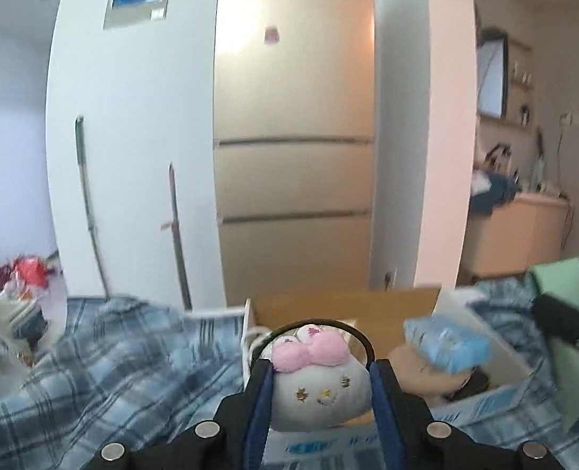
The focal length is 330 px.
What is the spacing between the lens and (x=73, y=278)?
147.2cm

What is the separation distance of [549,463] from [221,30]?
43.96 inches

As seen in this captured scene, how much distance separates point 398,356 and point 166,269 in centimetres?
148.0

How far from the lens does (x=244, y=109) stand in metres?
0.95

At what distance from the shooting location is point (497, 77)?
1542 mm

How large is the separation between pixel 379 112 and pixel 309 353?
164.3 cm

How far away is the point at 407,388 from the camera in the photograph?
229 millimetres

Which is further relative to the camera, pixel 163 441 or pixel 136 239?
pixel 136 239

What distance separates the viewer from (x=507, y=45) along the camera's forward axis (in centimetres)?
144.3

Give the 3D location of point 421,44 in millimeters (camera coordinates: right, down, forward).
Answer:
(506, -814, 1099)

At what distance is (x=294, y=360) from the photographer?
11.0 cm

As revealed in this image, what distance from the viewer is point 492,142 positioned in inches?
63.76

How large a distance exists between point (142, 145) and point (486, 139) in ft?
6.05

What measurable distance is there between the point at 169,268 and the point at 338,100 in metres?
1.12

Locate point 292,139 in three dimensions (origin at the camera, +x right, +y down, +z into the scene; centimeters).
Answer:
(0.5, -30.3, 99.6)

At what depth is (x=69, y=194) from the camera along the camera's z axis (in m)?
1.37

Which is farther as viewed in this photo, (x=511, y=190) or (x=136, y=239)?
(x=136, y=239)

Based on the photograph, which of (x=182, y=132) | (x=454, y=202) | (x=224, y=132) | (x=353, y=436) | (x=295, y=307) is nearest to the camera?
(x=353, y=436)

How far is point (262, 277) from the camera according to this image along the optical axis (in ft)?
3.61

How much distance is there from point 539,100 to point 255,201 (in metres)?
2.02

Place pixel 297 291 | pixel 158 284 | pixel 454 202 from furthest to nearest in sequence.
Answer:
pixel 158 284, pixel 454 202, pixel 297 291

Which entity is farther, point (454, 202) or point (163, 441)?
point (454, 202)

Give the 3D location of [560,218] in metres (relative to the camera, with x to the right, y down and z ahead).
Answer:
(1.462, -0.159, 1.324)
